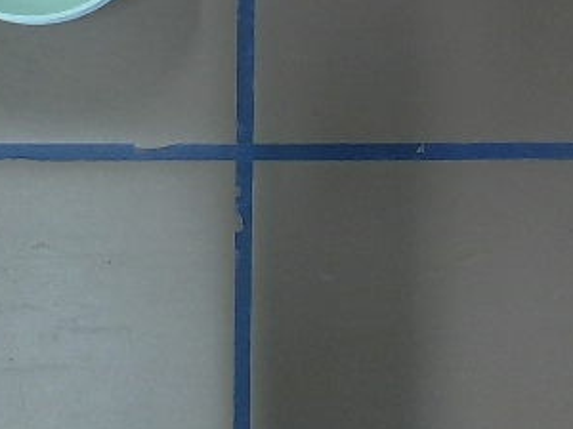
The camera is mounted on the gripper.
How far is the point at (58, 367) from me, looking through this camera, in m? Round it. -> approximately 0.52 m
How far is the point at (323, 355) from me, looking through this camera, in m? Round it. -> approximately 0.53 m
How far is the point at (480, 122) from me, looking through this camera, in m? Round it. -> approximately 0.53 m
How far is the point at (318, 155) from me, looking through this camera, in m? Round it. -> approximately 0.52 m
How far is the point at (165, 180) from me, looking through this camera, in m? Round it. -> approximately 0.51 m
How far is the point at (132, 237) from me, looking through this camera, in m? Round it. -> approximately 0.51 m
